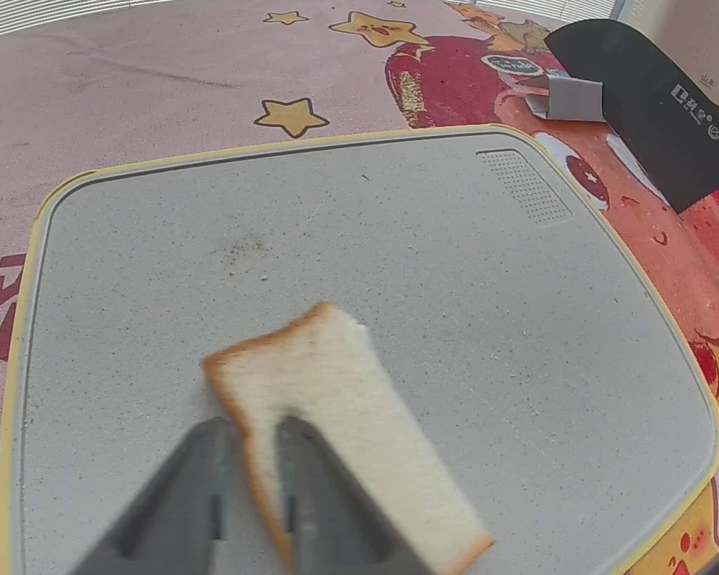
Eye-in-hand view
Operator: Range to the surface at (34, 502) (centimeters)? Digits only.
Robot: 6.3
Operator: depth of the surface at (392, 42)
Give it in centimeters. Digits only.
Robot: 25.1
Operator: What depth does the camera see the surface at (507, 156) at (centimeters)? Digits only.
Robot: 19.1
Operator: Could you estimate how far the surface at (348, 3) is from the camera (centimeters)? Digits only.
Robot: 28.5
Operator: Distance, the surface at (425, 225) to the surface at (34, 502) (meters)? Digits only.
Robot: 0.156
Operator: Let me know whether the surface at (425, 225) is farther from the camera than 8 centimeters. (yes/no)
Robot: Yes.
